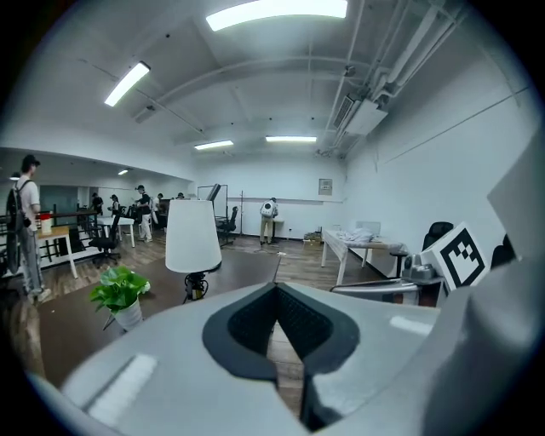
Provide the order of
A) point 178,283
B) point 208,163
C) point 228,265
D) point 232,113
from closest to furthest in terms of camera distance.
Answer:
1. point 178,283
2. point 228,265
3. point 232,113
4. point 208,163

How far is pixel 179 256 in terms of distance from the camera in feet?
0.824

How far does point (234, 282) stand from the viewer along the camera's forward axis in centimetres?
57.3

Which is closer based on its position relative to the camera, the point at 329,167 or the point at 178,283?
the point at 178,283

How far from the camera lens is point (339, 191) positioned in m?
3.756

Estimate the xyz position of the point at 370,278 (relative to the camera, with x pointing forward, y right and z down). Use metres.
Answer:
(1.763, 1.630, 1.002)

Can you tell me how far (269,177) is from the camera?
157.75 inches

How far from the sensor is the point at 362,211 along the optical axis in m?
2.638

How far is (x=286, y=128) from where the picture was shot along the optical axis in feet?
9.578

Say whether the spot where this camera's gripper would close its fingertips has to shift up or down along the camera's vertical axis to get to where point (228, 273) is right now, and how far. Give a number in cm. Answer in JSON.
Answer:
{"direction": "down", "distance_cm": 24.6}

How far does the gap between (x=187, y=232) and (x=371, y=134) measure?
3397 millimetres

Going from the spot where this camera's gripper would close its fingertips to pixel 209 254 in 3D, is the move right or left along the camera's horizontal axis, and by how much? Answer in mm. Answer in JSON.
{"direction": "left", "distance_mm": 165}

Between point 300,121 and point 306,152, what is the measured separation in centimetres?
122.5

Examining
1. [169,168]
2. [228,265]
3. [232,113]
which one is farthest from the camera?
[169,168]

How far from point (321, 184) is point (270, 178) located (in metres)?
1.629

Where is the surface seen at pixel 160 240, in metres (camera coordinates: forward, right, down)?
(3.085, -3.380, 0.647)

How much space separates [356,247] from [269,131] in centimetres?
333.7

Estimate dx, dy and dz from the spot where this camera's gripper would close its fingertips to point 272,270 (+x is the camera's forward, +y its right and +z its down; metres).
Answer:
(0.618, -0.012, 0.251)

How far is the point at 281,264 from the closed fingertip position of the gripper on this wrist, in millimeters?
2454

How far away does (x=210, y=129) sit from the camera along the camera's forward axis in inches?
116.56

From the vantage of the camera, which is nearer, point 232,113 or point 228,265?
point 228,265

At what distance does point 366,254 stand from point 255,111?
384.8cm

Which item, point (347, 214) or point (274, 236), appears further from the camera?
point (274, 236)

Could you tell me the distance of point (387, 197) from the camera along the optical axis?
1.788 m

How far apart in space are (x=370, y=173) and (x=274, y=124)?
2.556 metres

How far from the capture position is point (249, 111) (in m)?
2.368

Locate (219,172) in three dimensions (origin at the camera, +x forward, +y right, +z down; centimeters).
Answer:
(420.9, -192.6, -165.3)
